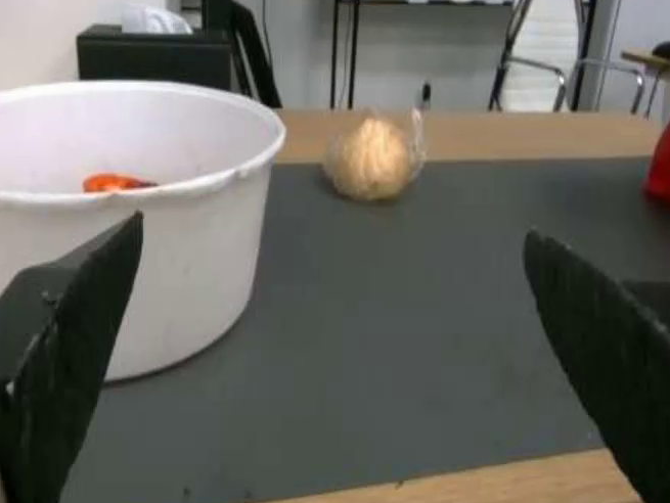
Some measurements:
Which is farther out, the point at column 208, row 315 or the point at column 123, row 115?
Answer:
the point at column 123, row 115
How much is the distance from the point at column 600, row 48 to the point at column 206, row 313?
Answer:
3.669 meters
Is the point at column 32, row 327 further away from the camera than the point at column 427, row 366? (Y/N)
Answer:
N
Quick one: depth of the point at column 206, row 313?
Answer:
0.285 meters
What's the depth of the point at column 600, row 48 in this frame?
Answer:
3.329 meters
Now find how far the point at column 208, row 315 is from the point at column 427, row 366.
Answer:
0.136 meters
the depth at the point at column 308, row 255?
Answer:
0.413 meters
